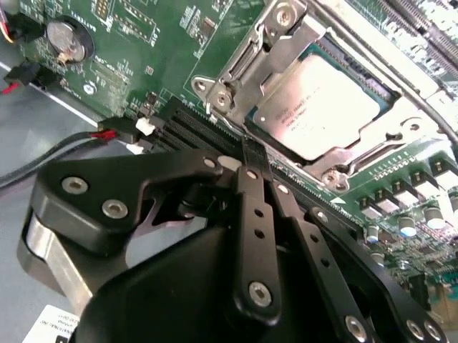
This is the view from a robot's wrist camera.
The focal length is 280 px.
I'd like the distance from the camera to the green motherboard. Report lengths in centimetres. 12.9 cm
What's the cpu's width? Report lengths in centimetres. 4.2 cm
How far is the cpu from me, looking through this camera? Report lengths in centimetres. 11.9 cm
